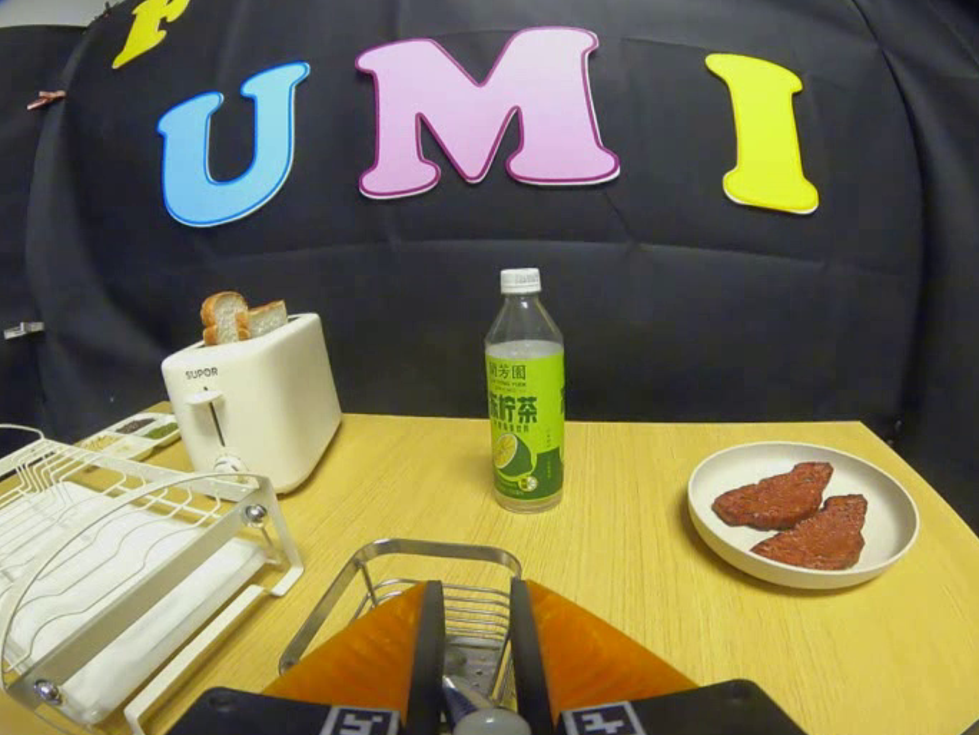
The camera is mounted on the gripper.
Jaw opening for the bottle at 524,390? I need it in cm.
5.7 cm

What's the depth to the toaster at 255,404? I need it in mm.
368 mm

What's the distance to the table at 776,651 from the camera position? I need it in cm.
18.9 cm

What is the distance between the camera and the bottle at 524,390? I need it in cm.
33.1 cm

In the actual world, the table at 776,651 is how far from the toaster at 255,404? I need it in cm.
43.4 cm

